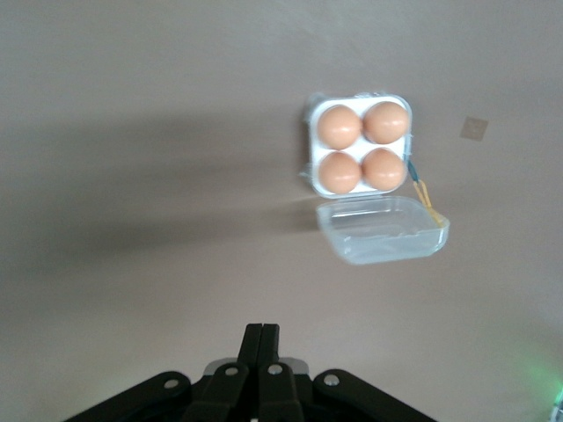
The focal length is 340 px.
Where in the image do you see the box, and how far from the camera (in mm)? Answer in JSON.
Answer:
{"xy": [361, 148], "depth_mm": 341}

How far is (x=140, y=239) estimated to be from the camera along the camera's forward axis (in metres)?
0.386

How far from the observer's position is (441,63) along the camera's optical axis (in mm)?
352

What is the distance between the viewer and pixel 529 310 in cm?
51.5

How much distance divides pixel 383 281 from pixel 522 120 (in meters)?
0.254

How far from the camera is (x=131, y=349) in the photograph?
446mm

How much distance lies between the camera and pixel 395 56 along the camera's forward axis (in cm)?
34.3

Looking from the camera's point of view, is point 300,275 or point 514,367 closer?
point 300,275

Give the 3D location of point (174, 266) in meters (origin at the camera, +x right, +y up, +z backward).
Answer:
(-0.131, -0.062, -0.406)

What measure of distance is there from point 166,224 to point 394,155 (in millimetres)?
256

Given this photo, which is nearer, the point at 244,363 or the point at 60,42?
the point at 244,363

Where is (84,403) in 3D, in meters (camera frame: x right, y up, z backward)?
(-0.281, -0.264, -0.474)

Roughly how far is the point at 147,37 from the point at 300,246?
27.1 cm

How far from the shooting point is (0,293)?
389 mm

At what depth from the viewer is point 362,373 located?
522mm

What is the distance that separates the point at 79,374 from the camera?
45.2 centimetres

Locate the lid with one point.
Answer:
[383,230]

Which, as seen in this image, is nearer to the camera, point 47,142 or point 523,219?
point 47,142

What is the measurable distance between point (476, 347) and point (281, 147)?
0.448 meters
